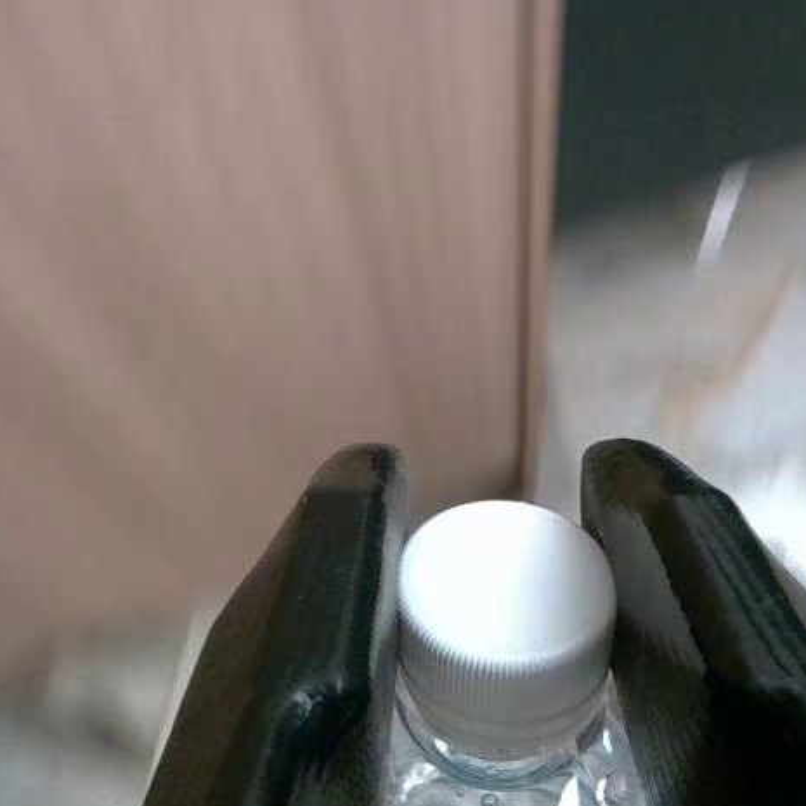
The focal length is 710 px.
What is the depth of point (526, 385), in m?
0.59
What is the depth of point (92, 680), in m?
0.83
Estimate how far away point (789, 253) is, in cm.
91.2
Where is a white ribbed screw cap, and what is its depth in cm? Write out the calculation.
Location: (503, 585)
Edge pixels: (507, 501), (507, 758)
Apparent size = 758 − 501 = 257 px
Physical size ≈ 3.1 cm
Depth = focal length × physical size / apparent size = 710 × 3.1 / 257 = 8.6 cm
